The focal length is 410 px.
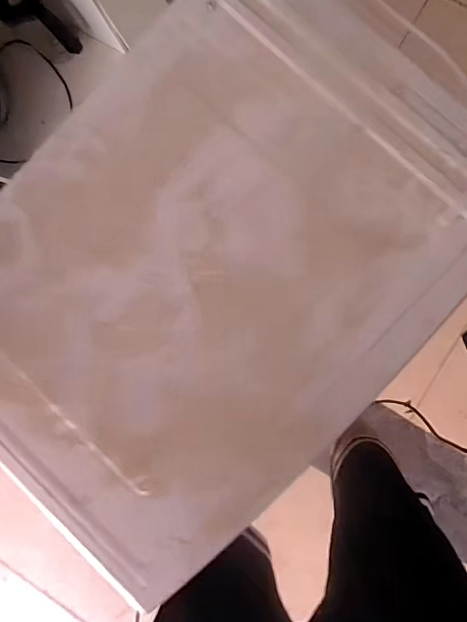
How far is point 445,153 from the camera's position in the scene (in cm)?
40.0

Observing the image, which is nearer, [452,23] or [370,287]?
[370,287]

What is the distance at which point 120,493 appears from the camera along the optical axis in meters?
0.457

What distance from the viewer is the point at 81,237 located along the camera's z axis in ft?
1.391

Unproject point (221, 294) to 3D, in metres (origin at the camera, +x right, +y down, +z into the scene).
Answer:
(-0.013, -0.021, 0.429)

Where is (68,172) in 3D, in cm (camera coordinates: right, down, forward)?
(-17.9, -15.1, 41.5)

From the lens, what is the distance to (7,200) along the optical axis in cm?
41.5

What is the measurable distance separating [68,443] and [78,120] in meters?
0.345

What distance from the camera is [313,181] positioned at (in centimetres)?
41.0

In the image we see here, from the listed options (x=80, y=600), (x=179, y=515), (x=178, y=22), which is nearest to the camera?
(x=178, y=22)

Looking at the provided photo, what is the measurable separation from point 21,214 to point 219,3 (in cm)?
31.2

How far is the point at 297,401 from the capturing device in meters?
0.437

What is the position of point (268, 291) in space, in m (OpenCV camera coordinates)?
(0.036, -0.024, 0.427)

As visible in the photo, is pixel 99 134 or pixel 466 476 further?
pixel 466 476

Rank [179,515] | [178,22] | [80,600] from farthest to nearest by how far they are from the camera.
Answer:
[80,600] > [179,515] > [178,22]

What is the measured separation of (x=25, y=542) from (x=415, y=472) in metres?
1.177

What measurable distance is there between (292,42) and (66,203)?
0.983ft

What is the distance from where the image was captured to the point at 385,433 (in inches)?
50.42

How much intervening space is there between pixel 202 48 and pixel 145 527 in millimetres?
512

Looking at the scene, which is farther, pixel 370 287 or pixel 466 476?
pixel 466 476

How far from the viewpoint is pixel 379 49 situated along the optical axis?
15.24 inches

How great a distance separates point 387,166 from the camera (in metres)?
0.403

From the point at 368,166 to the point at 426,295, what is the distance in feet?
0.466
